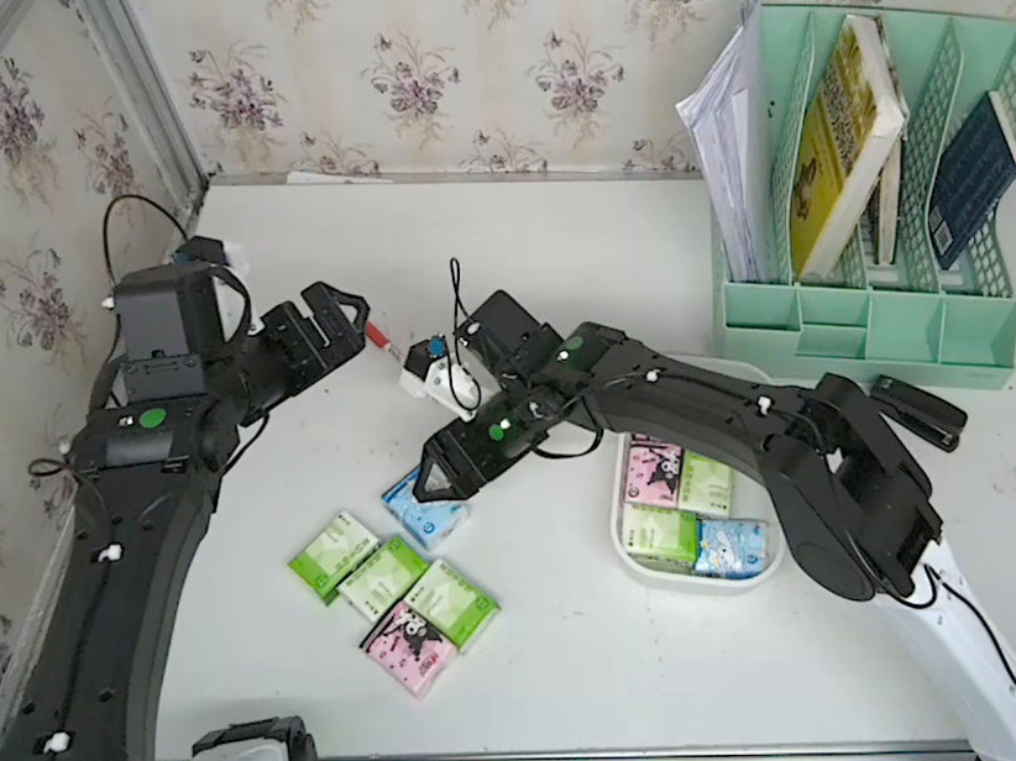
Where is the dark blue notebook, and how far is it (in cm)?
(964, 193), 108.7 cm
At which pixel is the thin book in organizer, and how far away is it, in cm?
(889, 204), 105.3 cm
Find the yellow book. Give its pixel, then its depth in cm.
(833, 198), 99.6 cm
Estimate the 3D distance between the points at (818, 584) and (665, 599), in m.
0.278
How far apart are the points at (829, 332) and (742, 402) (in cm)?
40.3
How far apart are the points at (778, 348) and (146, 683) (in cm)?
70.7
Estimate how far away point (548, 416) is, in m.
0.739
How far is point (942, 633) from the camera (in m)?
0.611
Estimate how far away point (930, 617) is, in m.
0.609
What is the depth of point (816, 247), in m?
1.058
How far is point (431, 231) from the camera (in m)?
1.201
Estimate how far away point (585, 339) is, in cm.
74.7
